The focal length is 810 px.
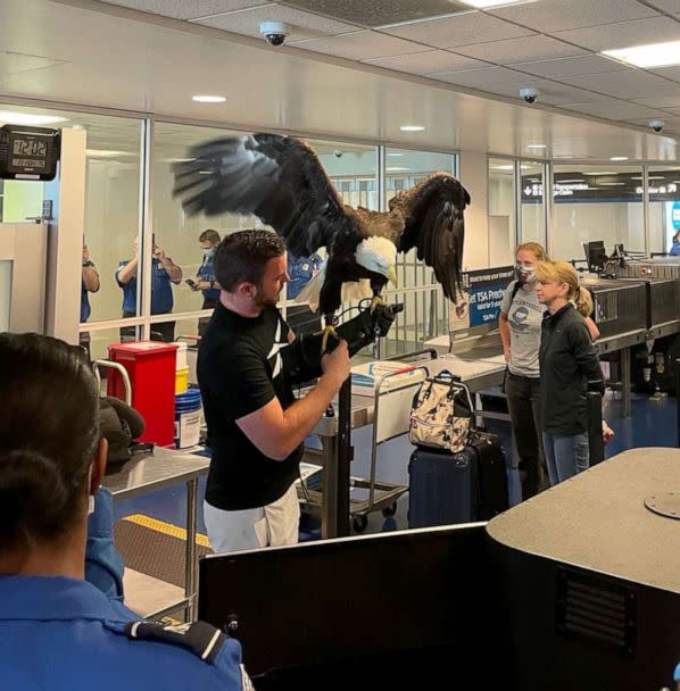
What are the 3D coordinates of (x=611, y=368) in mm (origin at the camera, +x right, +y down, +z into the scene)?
(2539, 218, 7602)

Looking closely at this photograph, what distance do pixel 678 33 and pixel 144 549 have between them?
346cm

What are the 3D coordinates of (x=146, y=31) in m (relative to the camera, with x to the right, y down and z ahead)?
(-0.81, -1.31, 3.40)

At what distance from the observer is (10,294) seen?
2.50m

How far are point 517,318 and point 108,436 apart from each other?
279cm

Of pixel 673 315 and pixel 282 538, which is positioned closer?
pixel 282 538

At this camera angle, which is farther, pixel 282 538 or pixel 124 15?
pixel 124 15

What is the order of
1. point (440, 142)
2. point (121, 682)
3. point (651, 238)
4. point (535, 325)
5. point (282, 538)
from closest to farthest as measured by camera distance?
point (121, 682)
point (282, 538)
point (535, 325)
point (440, 142)
point (651, 238)

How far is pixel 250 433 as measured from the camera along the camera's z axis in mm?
2023

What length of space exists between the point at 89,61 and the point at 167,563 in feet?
8.10

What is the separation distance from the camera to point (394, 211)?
2.52 meters

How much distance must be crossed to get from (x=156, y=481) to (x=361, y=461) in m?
3.13

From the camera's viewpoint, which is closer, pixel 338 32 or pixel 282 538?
pixel 282 538

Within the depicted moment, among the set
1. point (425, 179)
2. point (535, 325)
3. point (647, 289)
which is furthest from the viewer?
point (647, 289)

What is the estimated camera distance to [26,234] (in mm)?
2498

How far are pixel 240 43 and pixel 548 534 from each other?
3.23 metres

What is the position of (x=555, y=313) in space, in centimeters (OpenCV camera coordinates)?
(102, -15, 384)

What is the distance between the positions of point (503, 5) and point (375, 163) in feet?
16.8

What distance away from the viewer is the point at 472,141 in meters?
7.84

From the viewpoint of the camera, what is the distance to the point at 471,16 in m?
3.40

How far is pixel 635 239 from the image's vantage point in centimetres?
1360

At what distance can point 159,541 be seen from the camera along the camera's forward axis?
13.3 ft

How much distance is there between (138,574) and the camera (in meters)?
3.24
